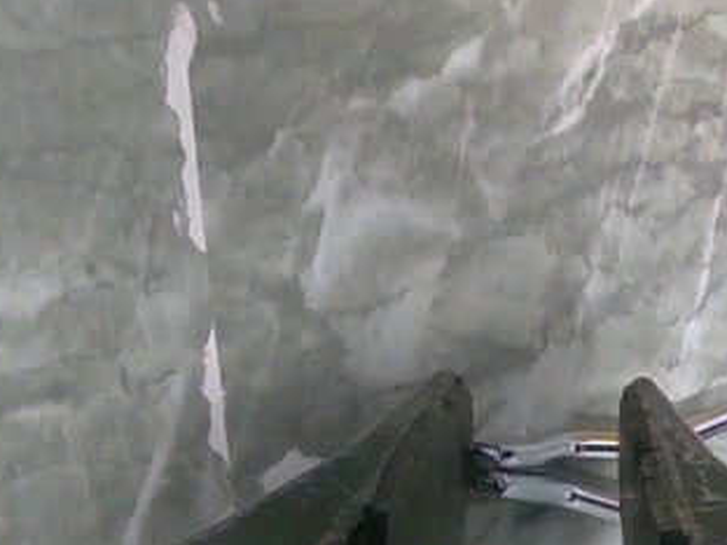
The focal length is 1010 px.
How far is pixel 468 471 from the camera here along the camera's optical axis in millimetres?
155

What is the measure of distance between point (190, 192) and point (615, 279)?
2.77 inches

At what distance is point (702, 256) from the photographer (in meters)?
0.173

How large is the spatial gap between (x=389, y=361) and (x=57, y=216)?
0.048 meters

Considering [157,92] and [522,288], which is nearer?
[157,92]

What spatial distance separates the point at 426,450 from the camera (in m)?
0.116

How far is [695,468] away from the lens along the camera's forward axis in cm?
10.1

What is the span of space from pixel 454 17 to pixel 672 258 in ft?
0.185

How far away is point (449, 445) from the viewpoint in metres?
0.129

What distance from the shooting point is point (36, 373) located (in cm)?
13.1

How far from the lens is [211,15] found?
0.138 metres

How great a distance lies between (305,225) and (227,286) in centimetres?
1.3

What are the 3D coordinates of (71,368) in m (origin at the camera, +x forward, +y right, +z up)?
(0.133, -0.034, -0.012)

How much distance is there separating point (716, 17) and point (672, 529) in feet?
0.381

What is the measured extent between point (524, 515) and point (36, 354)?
76mm

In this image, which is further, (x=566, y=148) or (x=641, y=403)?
(x=566, y=148)

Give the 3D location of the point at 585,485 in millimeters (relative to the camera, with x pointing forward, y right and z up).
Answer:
(164, 37, -35)

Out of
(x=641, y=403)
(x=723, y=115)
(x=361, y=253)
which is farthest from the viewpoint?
(x=723, y=115)

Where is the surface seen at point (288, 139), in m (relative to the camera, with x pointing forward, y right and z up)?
(0.142, -0.009, 0.018)

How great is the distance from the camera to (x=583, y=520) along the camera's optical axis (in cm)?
16.4

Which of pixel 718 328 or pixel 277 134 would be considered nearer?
pixel 277 134

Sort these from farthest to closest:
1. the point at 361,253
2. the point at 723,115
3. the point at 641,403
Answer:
the point at 723,115, the point at 361,253, the point at 641,403

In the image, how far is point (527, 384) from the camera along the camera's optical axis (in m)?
0.159
